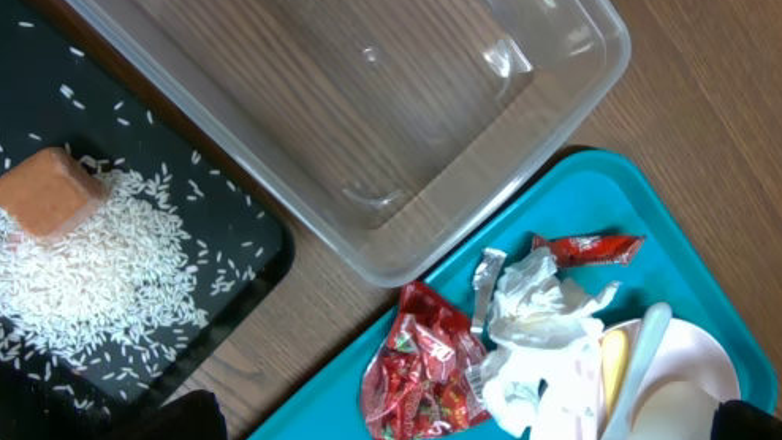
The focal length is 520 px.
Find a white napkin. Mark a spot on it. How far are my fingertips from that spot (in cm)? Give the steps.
Where the fingertips would meet: pixel (463, 419), depth: about 9.5 cm
White napkin: pixel (542, 325), depth: about 33.2 cm
Ahead = object depth - fingertip depth = 33.2 - 9.5 = 23.7 cm
Right of the fingertips: about 4.8 cm
Down from the fingertips: about 2.3 cm
Distance = sqrt(ahead^2 + right^2 + down^2) = sqrt(23.7^2 + 4.8^2 + 2.3^2) = 24.3 cm
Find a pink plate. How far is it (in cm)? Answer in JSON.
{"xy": [690, 360], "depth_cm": 40.6}
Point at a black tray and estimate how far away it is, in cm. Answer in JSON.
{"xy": [21, 62], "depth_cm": 27.5}
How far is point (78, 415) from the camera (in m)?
0.309
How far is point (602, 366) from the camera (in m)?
0.381
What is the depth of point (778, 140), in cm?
41.7
